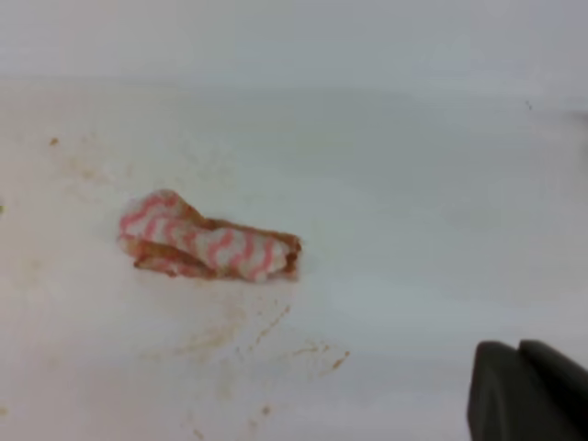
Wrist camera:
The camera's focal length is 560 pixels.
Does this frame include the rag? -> Yep.
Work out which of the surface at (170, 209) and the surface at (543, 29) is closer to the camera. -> The surface at (170, 209).
